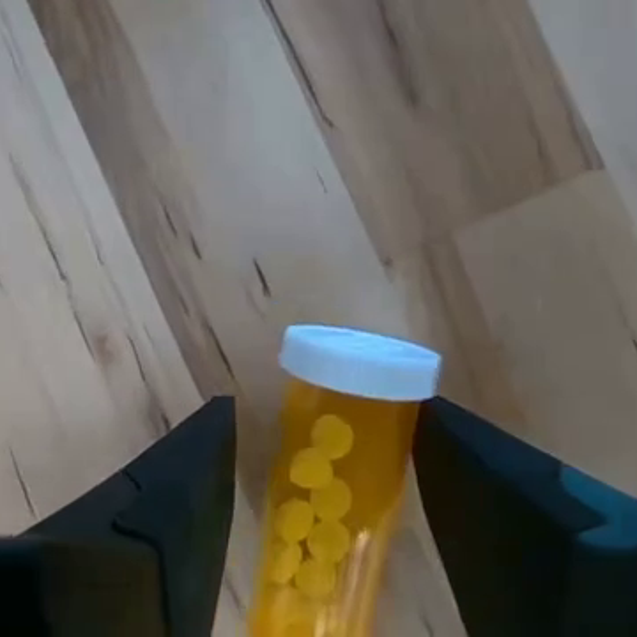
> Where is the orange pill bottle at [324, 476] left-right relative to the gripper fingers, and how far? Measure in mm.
left by 3mm
